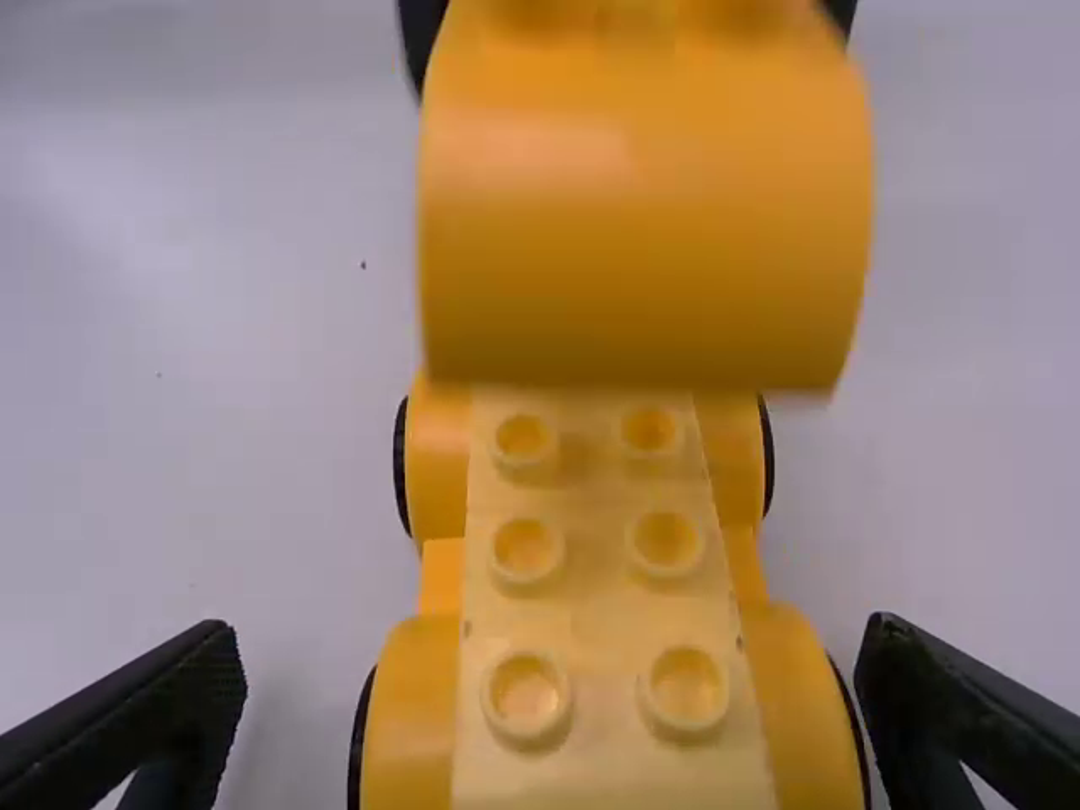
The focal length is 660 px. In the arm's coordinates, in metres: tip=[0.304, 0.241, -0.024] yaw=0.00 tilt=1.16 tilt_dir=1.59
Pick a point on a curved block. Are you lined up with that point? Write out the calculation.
Curved block: at (642, 237)
Going straight down, the gripper lands at: (546, 655)
Error right in the picture ≈ 0.009 m
Error up in the picture ≈ 0.005 m
Picture right, in the arm's axes = (cos(yaw), sin(yaw)) = (cos(0.00), sin(0.00)) = (1.000, 0.000)
Picture up, in the arm's axes = (-sin(yaw), cos(yaw)) = (0.000, 1.000)
Move = error right × picture right + error up × picture up = 0.009 × (1.000, 0.000) + 0.005 × (0.000, 1.000) = (0.009, 0.005) m
Goal = tip + move = (0.304, 0.241) + (0.009, 0.005) = (0.313, 0.246) m
Length of the move = √(0.009² + 0.005²) = 0.010 m
Lined up (within 0.02 m)? 0.010 < 0.02, so yes
